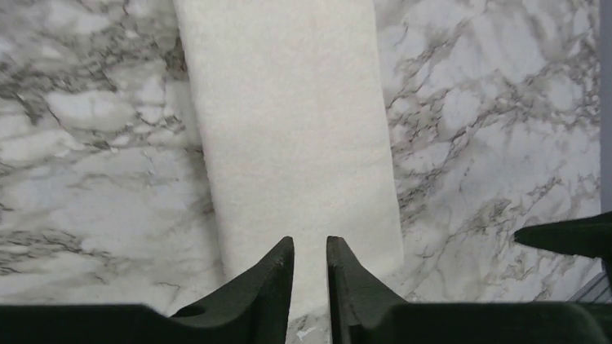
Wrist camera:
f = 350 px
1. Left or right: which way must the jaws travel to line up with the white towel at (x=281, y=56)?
left
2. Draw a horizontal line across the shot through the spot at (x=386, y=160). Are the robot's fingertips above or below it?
below
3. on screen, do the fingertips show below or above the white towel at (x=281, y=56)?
below
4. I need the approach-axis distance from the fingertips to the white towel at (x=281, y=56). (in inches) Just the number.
5.9
